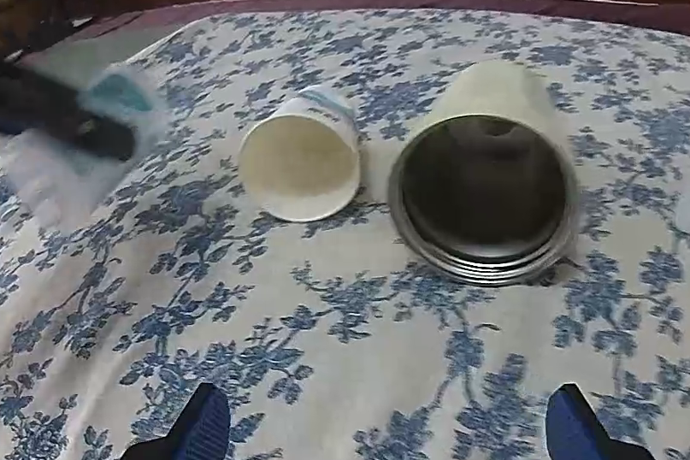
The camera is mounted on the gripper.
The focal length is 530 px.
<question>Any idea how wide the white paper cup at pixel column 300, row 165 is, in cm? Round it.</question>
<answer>Approx. 8 centimeters.</answer>
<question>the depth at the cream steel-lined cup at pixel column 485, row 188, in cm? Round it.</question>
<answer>Approx. 26 centimeters.</answer>
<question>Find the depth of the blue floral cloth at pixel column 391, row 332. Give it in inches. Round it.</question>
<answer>Approx. 10 inches.</answer>
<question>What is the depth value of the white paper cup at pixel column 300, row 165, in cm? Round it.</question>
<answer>Approx. 30 centimeters.</answer>
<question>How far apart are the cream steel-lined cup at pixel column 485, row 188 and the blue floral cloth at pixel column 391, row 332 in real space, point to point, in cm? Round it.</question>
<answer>Approx. 9 centimeters.</answer>
